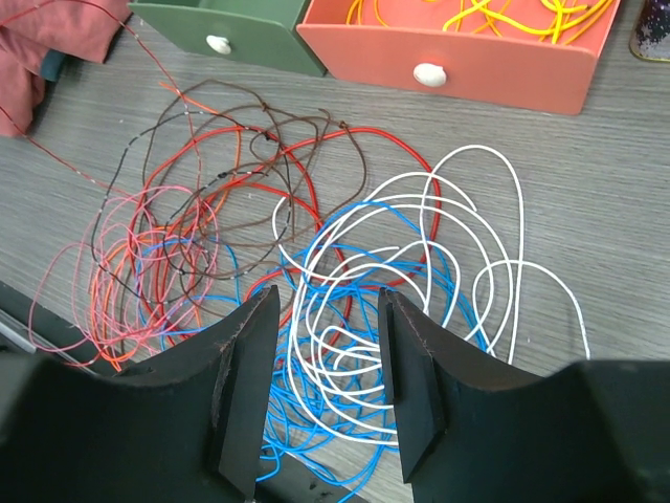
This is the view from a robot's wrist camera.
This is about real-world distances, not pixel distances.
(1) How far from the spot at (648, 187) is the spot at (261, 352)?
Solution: About 0.242 metres apart.
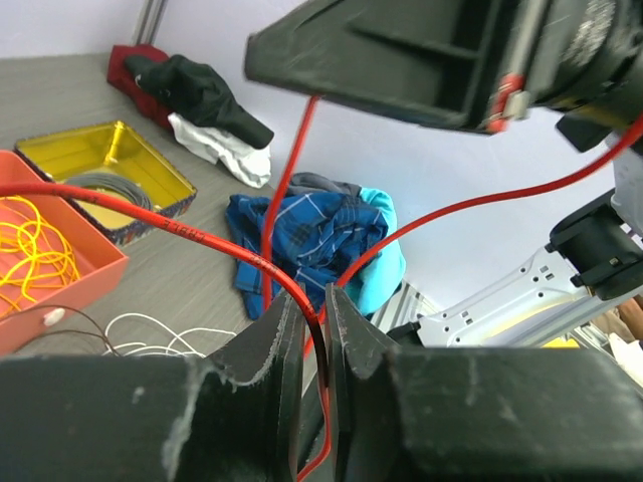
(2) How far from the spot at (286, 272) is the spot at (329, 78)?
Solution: About 0.497 metres apart.
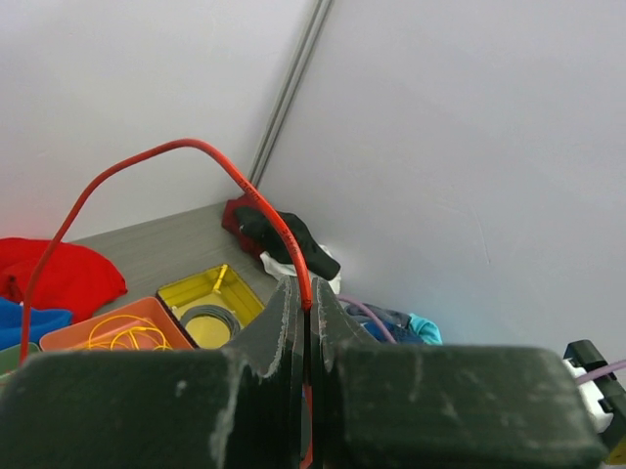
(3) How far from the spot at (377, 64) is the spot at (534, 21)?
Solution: About 0.285 metres apart.
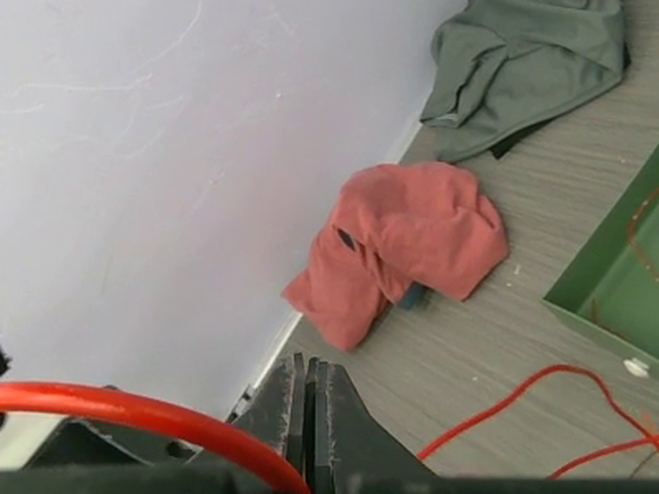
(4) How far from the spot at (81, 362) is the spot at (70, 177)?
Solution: About 0.221 metres apart.
